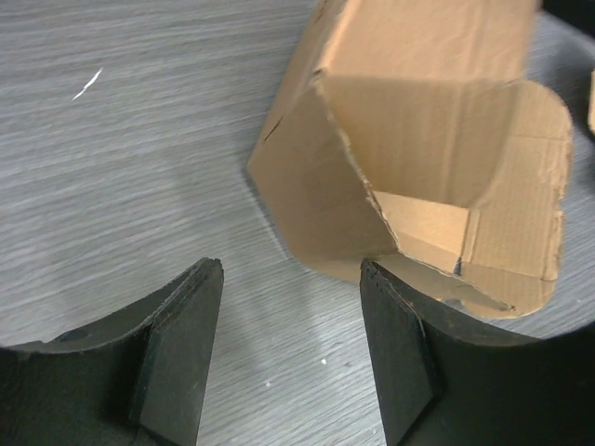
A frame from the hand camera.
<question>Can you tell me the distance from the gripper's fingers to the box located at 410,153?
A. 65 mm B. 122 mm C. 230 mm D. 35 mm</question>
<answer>A</answer>
